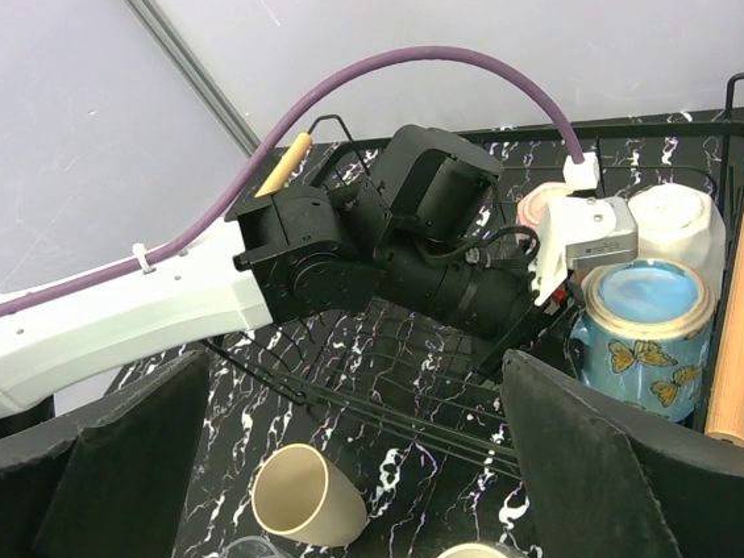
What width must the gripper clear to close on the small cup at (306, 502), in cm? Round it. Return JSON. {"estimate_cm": 8}
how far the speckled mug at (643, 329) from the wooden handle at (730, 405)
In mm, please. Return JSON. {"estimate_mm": 98}
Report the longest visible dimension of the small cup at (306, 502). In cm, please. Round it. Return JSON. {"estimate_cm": 11}
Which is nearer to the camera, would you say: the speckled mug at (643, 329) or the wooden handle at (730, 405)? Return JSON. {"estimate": "wooden handle"}
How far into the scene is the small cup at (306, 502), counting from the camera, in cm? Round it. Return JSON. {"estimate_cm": 50}
